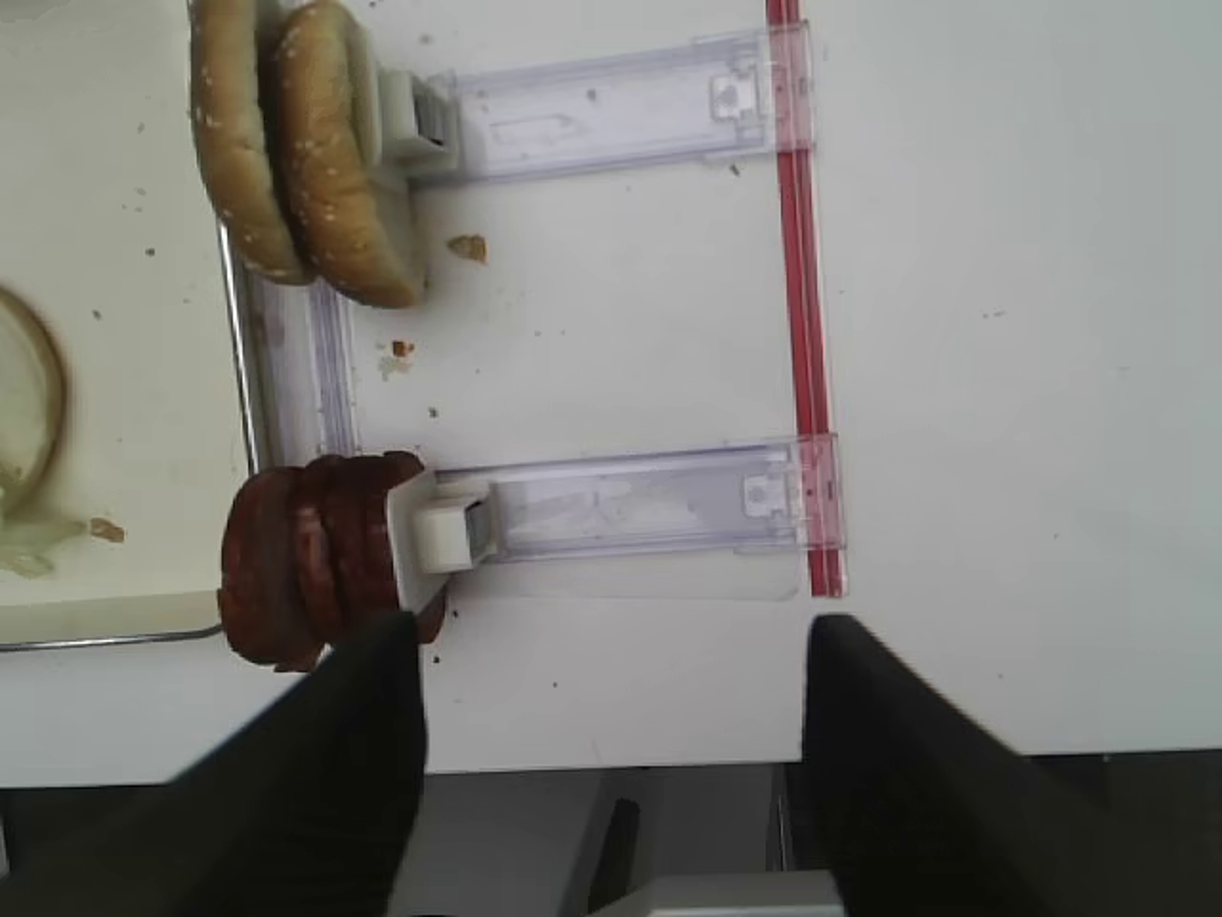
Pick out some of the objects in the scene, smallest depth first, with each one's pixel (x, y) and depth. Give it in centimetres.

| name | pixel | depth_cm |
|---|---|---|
| brown burger patty | [260, 606] | 25.9 |
| brown burger patty | [316, 574] | 27.1 |
| brown burger patty | [361, 593] | 27.3 |
| brown burger patty | [400, 467] | 28.8 |
| clear plastic rail | [743, 94] | 30.2 |
| clear plastic rail | [785, 495] | 31.1 |
| onion slice | [31, 377] | 32.2 |
| white tray | [107, 228] | 32.9 |

